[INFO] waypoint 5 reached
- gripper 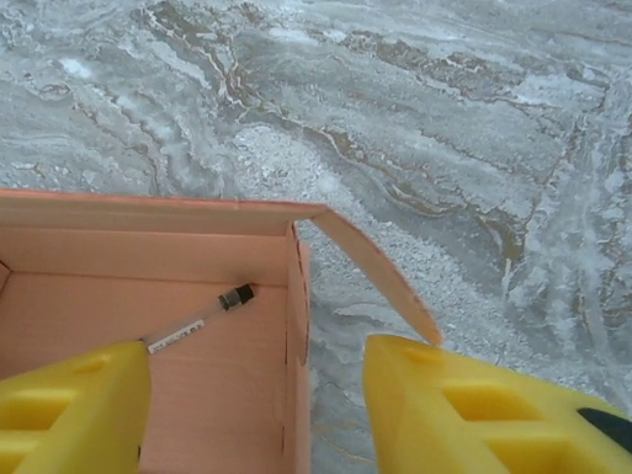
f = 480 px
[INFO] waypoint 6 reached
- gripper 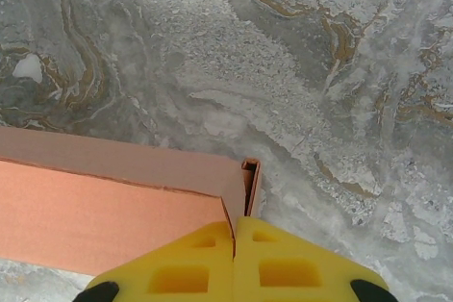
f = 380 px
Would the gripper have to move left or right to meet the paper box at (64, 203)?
Left.

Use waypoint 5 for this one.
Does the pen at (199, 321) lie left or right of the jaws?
Left.

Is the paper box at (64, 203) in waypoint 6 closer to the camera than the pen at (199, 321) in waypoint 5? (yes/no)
Yes.

